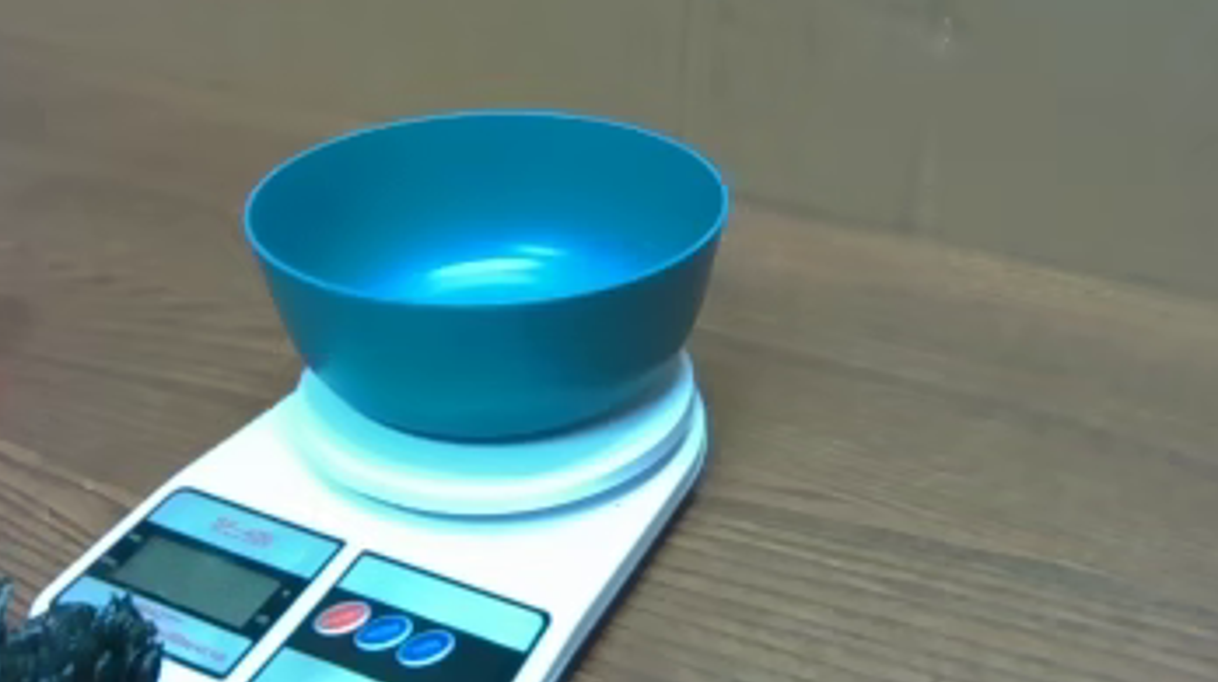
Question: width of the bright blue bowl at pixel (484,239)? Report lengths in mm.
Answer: 137 mm

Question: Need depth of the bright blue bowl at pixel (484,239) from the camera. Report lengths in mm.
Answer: 477 mm

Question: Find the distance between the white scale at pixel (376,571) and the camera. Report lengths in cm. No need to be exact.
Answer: 34 cm

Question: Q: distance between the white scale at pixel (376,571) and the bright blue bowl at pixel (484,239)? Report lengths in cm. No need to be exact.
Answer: 17 cm

